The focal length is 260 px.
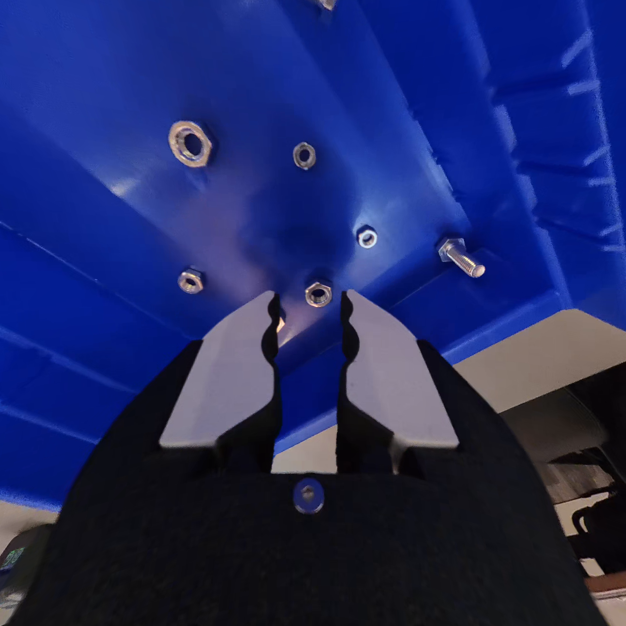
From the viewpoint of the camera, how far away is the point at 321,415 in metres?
0.16

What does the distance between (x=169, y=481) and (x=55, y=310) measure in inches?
5.20

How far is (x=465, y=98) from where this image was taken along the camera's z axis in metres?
0.08

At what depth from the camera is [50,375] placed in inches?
4.72

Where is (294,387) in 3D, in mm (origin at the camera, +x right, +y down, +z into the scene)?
(-14, 55, 197)

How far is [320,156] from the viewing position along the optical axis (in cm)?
12.3

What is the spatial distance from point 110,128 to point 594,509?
79.53 inches

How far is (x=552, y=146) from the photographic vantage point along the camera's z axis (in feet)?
0.23

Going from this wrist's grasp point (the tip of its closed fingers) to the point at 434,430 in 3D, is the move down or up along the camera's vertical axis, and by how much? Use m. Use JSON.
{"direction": "down", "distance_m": 0.038}

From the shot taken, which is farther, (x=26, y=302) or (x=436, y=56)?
(x=26, y=302)

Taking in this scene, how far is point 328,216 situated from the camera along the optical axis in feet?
0.46

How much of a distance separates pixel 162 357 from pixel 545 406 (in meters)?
0.36

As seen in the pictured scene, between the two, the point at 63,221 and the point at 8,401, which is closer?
the point at 8,401

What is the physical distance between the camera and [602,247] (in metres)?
0.08

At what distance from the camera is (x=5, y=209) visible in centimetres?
13.2

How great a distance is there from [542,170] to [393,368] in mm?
73

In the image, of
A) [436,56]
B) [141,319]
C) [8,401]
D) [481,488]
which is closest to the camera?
[481,488]

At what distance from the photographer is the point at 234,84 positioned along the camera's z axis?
0.353 ft

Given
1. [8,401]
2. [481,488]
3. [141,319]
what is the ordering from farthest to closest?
[141,319] → [8,401] → [481,488]

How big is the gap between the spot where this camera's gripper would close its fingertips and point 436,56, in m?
0.10

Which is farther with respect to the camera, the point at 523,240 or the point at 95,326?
the point at 95,326

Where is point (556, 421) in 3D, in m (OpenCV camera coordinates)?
(0.265, 0.118, 0.287)

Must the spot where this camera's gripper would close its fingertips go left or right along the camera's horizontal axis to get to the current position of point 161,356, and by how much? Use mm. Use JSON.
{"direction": "left", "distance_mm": 93}

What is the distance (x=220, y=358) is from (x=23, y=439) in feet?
0.31

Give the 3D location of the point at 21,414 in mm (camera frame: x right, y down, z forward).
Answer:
(-119, 42, 108)

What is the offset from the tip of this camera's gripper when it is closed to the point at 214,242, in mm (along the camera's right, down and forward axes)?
(-54, -29, 3)

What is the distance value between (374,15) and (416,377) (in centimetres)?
12.5
